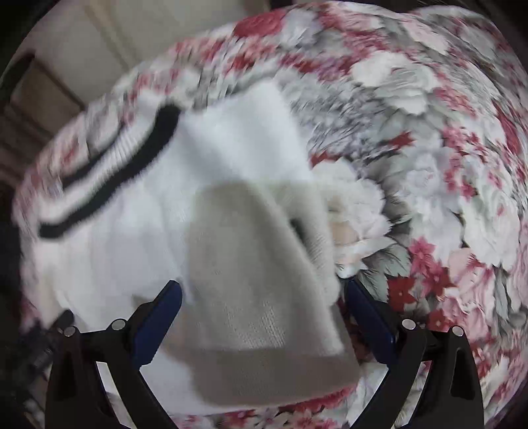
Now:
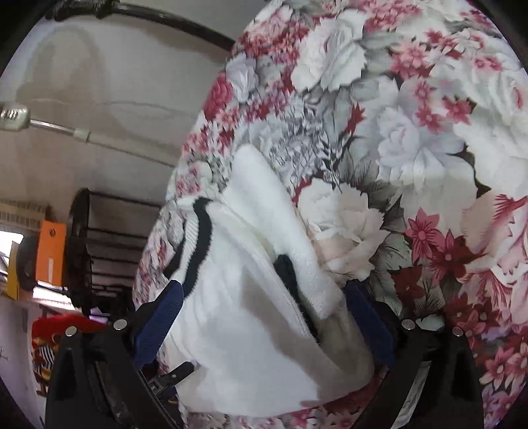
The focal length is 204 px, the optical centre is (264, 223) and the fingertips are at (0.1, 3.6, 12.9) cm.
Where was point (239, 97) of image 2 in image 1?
[284, 39]
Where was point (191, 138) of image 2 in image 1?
[200, 41]
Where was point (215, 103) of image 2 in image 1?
[256, 26]
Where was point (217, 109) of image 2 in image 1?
[254, 32]
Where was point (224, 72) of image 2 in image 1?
[286, 12]
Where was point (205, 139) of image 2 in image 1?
[214, 50]
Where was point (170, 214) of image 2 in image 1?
[107, 108]
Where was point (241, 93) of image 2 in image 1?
[288, 38]
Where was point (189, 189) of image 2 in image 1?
[155, 88]
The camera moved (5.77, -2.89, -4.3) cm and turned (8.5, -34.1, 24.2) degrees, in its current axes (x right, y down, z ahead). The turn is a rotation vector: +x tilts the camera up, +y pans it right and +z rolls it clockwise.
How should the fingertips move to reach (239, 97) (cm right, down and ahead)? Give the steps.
In image 1: (284, 39)
Lens distortion: too large to triangulate
Depth by eye: about 18.7 cm
Right of the camera: about -2.7 cm
Down from the camera: about -13.6 cm
From the fingertips = (right, down, depth) - fingertips = (-2.7, -13.6, 18.7) - (0.1, 3.6, 12.9) = (-2.8, -17.2, 5.8) cm
Would the fingertips close on that exact spot? no
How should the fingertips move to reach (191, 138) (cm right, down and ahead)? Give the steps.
In image 1: (200, 41)
Lens distortion: too large to triangulate
Depth by eye: about 24.5 cm
Right of the camera: about -9.8 cm
Down from the camera: about -11.5 cm
From the fingertips = (right, down, depth) - fingertips = (-9.8, -11.5, 24.5) - (0.1, 3.6, 12.9) = (-9.9, -15.1, 11.6) cm
Would the fingertips close on that exact spot? no
